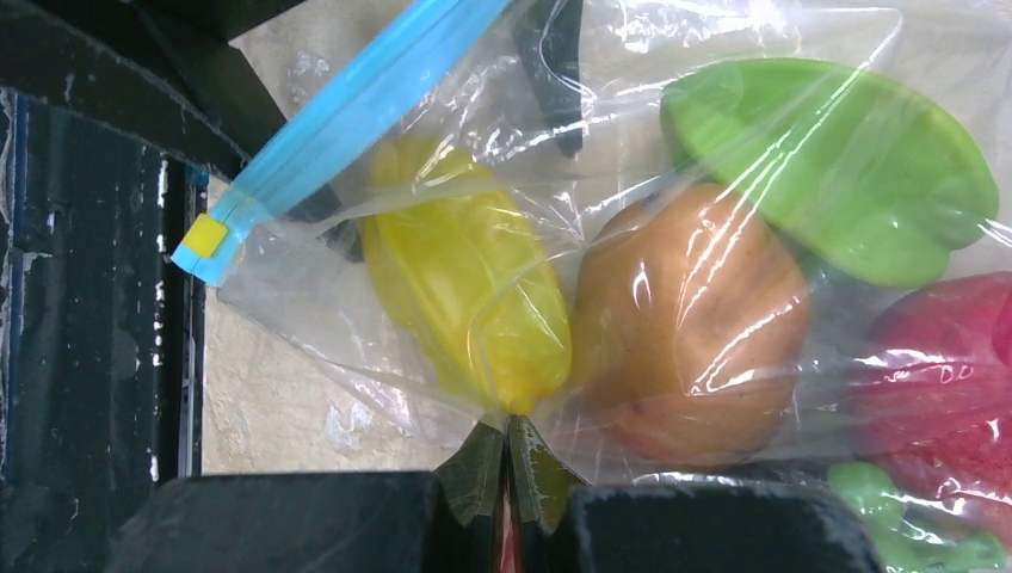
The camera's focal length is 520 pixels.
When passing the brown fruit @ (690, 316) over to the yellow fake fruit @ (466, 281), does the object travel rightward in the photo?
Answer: no
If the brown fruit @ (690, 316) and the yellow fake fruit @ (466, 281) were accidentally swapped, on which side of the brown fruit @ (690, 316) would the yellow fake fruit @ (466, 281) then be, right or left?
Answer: right
